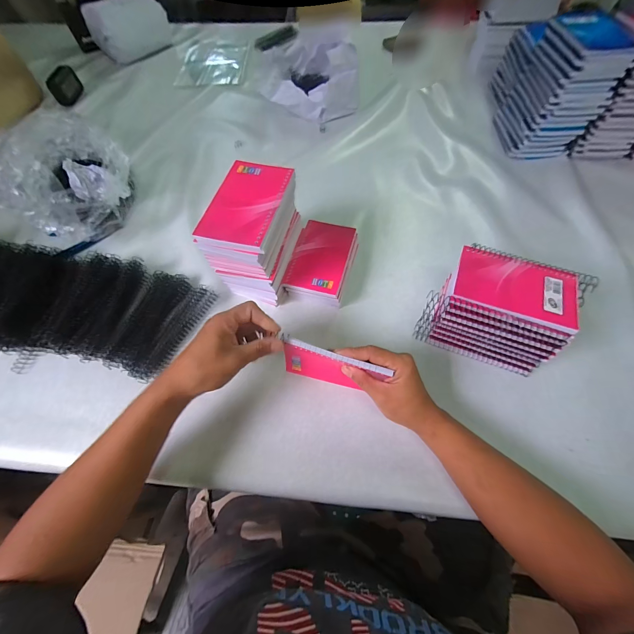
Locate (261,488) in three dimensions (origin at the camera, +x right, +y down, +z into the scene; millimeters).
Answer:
(-64, 200, 332)

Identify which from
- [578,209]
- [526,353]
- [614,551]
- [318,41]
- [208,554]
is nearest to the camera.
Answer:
[614,551]

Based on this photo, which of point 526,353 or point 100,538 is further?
point 526,353

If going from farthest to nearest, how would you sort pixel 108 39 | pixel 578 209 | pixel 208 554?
1. pixel 108 39
2. pixel 578 209
3. pixel 208 554

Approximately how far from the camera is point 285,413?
368mm

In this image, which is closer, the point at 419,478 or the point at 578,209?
the point at 419,478

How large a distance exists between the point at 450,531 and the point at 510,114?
0.753 meters

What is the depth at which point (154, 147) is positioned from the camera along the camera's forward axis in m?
0.614

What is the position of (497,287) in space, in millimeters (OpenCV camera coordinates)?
(212, -35, 335)

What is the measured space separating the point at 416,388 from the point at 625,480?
0.265 metres

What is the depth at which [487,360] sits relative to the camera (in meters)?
0.383

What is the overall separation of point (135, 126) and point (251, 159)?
287mm

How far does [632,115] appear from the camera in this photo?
494 mm

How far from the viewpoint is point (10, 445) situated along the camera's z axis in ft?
1.164

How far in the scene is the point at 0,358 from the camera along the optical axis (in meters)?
0.405

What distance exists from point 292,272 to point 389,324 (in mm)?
161

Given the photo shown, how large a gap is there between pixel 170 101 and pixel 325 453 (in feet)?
2.817

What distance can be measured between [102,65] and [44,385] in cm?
92.3

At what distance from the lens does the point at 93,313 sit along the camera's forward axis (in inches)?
15.82

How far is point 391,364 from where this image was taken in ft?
1.011

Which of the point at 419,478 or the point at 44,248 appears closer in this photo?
the point at 419,478

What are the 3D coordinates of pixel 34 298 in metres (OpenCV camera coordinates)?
(-0.417, -0.028, 0.421)

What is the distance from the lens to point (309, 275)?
16.44 inches
